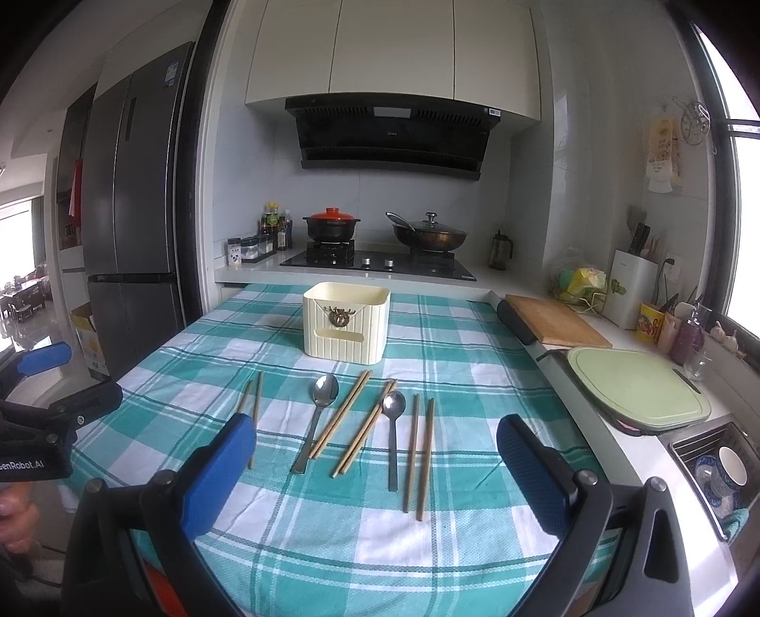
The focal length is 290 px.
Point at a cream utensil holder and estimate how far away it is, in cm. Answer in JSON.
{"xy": [344, 318], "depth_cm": 53.9}
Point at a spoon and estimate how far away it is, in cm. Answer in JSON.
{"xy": [326, 386], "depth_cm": 46.8}
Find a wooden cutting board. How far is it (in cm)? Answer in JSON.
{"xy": [555, 324], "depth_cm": 62.7}
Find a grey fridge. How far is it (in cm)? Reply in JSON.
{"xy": [146, 257], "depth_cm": 93.9}
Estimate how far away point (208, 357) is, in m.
0.544
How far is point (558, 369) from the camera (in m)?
0.474
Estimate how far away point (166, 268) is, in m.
0.949
